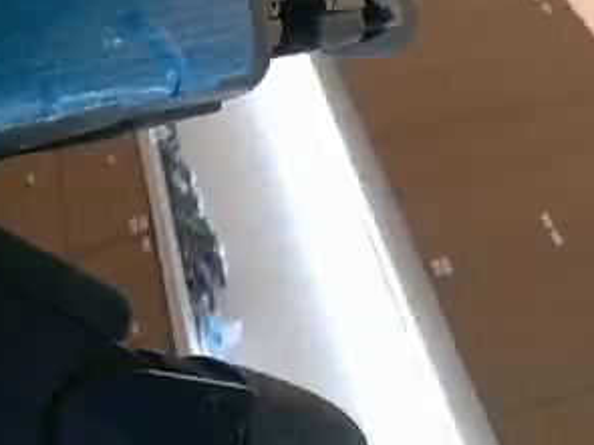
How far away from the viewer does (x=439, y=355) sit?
79.00 inches

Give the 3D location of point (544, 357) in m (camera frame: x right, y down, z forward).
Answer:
(0.616, 0.337, 1.969)

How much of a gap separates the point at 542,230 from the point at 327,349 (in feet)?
2.221

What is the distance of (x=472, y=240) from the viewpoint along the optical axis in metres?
2.195

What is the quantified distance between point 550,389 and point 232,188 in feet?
3.640

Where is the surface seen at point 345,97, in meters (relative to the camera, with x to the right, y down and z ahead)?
(0.152, -0.396, 2.550)

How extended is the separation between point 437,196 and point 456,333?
17.39 inches

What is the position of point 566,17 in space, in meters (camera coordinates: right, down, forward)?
(0.893, -0.679, 2.667)

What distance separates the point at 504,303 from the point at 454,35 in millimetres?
1017

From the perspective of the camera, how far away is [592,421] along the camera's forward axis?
6.110 ft

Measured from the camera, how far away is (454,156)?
236.9 cm

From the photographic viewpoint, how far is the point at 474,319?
205.6 cm

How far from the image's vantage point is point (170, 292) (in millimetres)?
2052

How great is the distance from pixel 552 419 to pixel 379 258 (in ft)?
2.091

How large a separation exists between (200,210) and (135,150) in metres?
0.264

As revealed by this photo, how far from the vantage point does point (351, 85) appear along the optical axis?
257.8cm

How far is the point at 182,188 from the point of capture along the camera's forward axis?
2.380 meters

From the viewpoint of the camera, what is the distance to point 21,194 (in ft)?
7.500
